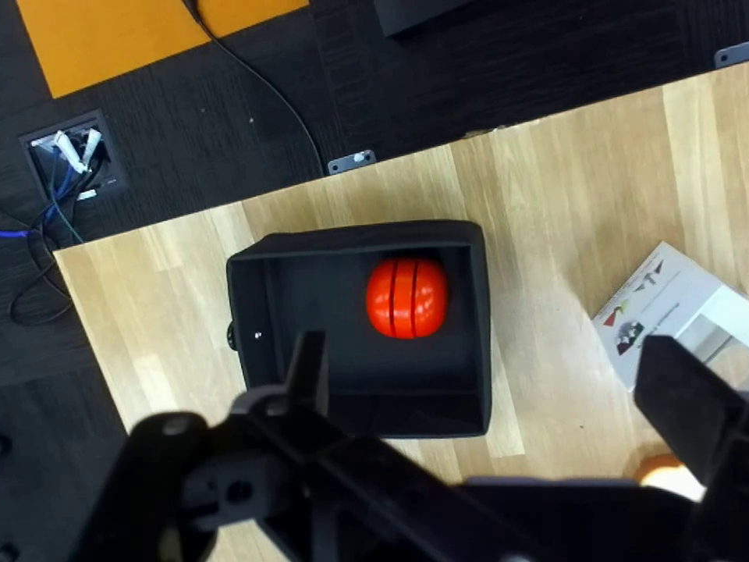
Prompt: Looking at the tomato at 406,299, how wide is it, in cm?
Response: The width of the tomato at 406,299 is 5.3cm.

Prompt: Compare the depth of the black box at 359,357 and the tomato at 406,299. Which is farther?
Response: Of the two, the black box at 359,357 and the tomato at 406,299, the farther is the black box.

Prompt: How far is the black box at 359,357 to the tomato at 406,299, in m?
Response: The distance separating the black box at 359,357 and the tomato at 406,299 is roughly 0.094m.

